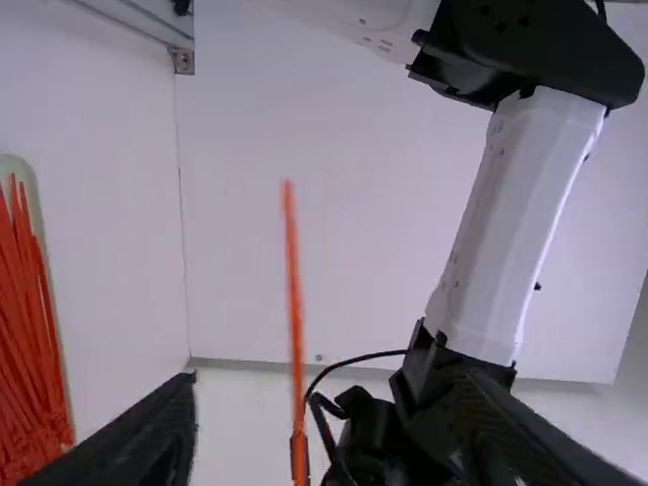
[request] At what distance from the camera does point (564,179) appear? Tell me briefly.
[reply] Looking through the camera, point (564,179) is about 24.6cm away.
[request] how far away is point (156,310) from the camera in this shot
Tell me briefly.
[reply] The camera is separated from point (156,310) by 73.3cm.
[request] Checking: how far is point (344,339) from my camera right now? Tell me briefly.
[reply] Measured from the camera, point (344,339) is 91.2cm away.
